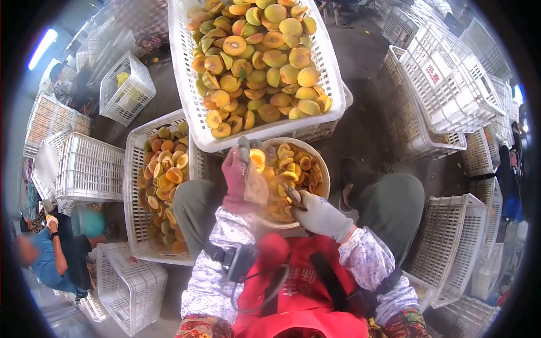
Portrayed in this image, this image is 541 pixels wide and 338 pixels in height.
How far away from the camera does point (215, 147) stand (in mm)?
360

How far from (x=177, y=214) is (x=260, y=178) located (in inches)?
7.58

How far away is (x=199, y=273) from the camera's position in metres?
0.263

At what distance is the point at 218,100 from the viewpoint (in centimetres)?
40.8

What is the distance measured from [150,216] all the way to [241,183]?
1.867ft

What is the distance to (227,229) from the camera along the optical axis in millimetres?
290

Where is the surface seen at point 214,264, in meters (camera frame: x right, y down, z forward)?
(-0.096, 0.153, 0.269)

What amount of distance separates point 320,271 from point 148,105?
1276 millimetres

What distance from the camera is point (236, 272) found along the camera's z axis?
255 millimetres

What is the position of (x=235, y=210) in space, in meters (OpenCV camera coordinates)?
(-0.058, 0.056, 0.293)

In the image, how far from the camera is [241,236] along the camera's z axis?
0.306 m

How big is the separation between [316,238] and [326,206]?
0.819 feet

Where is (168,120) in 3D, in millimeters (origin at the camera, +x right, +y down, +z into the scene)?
(-382, -218, 550)

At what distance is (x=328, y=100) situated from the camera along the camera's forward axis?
37.7cm

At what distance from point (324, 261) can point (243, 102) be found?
0.474 m

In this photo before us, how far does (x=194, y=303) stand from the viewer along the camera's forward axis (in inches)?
8.44

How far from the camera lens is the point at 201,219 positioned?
1.049 feet

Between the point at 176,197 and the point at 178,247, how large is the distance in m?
0.306
